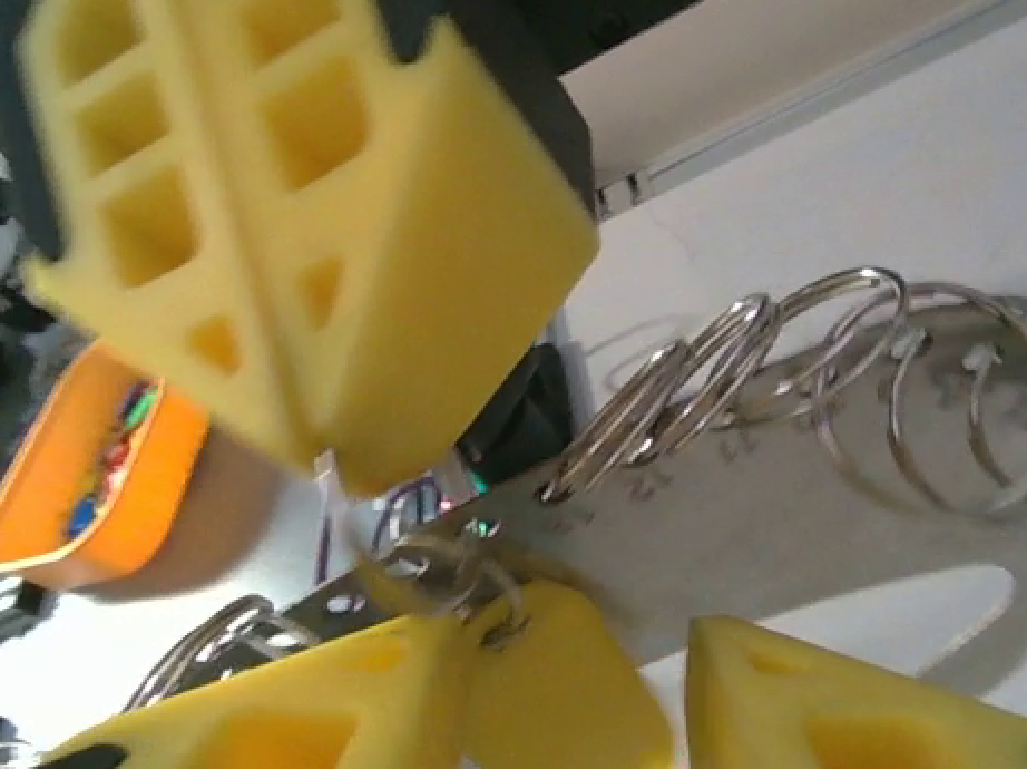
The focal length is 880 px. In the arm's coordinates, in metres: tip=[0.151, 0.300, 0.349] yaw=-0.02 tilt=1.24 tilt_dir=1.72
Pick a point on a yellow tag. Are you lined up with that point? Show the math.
Yellow tag: pixel (571, 732)
Spot straight below the gripper: (630, 701)
Error right in the image ≈ -0.007 m
Error up in the image ≈ -0.003 m
Image right, in the arm's axes = (cos(yaw), sin(yaw)) = (cos(-0.02), sin(-0.02)) = (1.000, -0.020)
Image up, in the arm's axes = (-sin(yaw), cos(yaw)) = (0.020, 1.000)
Move = error right * image right + error up * image up = -0.007 * (1.000, -0.020) + (-0.003) * (0.020, 1.000) = (-0.007, -0.003) m
New position = tip + move = (0.151, 0.300) + (-0.007, -0.003) = (0.144, 0.297) m
Distance to move = sqrt((-0.007)^2 + (-0.003)^2) = 0.008 m
Lined up (within 0.02 m)? 0.008 < 0.02, so yes
